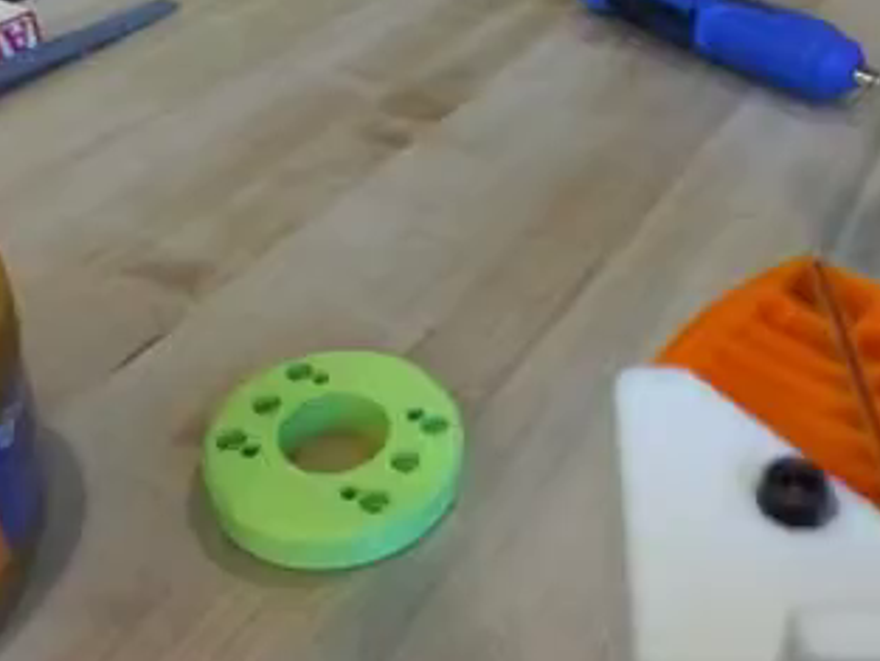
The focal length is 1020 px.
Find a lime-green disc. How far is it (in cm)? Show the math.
Pixel: (316, 518)
Endpoints: (203, 461), (459, 461)
Size in pixels = 459 - 203 = 256 px
Real size ~ 8.5 cm
Distance from the camera = focal length * real size / size in pixels = 1020 * 8.5 / 256 = 33.9 cm
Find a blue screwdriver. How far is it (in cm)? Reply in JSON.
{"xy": [785, 49], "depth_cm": 60.0}
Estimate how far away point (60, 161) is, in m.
0.52
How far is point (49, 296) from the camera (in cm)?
43.6
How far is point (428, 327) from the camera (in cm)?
43.4
